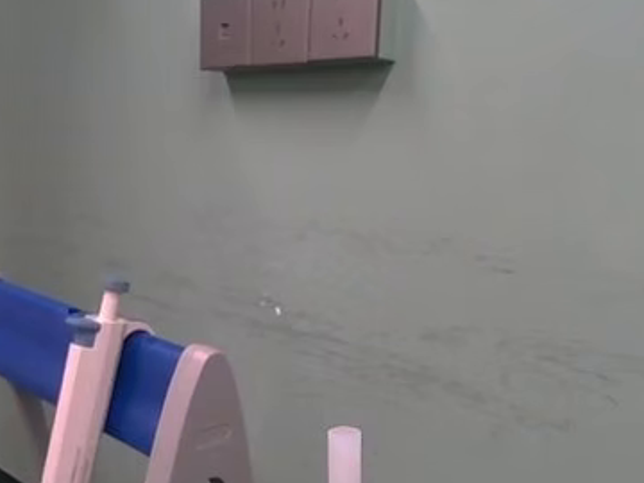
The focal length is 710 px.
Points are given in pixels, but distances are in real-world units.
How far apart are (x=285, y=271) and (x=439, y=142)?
248 mm

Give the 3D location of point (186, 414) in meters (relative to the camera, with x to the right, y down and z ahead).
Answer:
(-0.077, 0.098, 0.392)

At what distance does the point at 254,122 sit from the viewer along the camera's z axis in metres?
0.87

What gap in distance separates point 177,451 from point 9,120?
100.9 cm

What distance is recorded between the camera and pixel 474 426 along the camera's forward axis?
27.84 inches

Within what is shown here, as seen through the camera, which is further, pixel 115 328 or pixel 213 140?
pixel 213 140

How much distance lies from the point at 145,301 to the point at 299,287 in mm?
298

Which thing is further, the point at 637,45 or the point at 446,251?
the point at 446,251

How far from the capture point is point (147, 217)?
3.302ft

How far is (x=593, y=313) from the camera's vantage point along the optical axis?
0.63 m

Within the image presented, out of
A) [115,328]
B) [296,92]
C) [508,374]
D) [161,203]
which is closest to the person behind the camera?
[115,328]

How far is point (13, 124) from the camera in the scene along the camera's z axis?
121.8 centimetres

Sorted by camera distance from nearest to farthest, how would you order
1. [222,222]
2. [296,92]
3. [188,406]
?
[188,406] < [296,92] < [222,222]

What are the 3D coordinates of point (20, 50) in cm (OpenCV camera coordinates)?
(-50.4, -31.7, 118.7)

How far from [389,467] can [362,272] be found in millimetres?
221

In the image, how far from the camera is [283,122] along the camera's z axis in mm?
841

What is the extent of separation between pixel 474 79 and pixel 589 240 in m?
0.19

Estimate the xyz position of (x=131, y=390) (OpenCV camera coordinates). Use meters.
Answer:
(-0.120, 0.094, 0.434)

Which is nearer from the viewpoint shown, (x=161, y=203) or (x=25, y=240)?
(x=161, y=203)

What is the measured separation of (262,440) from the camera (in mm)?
894

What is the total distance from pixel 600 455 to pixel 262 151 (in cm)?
50.2

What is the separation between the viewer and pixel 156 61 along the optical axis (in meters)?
0.97

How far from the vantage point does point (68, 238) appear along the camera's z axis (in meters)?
1.14
